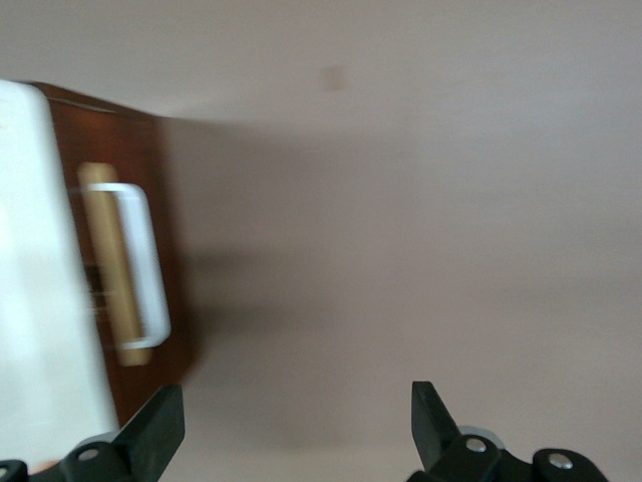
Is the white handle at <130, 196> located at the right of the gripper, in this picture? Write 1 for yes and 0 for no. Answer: 0
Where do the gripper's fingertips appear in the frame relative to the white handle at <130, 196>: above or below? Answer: Below.
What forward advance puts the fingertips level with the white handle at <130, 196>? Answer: 268 millimetres forward.
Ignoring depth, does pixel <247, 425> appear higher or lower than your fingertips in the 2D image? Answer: Lower.
